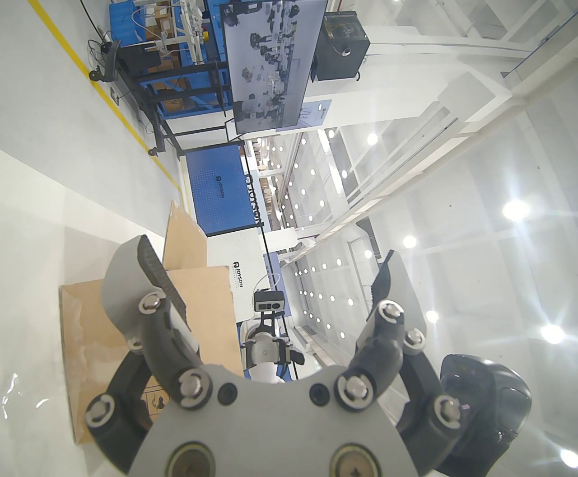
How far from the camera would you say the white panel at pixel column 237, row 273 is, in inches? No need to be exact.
It's roughly 129 inches from the lens.
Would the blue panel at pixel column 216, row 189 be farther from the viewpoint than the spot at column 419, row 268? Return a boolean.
False
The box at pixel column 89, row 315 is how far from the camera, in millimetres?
The depth is 296 millimetres.
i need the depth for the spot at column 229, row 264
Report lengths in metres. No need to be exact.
Estimated at 3.29 metres.
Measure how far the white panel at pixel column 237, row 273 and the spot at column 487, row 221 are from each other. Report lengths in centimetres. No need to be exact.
About 476 centimetres.
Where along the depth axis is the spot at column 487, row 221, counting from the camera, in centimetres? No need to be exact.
Depth: 393 centimetres.
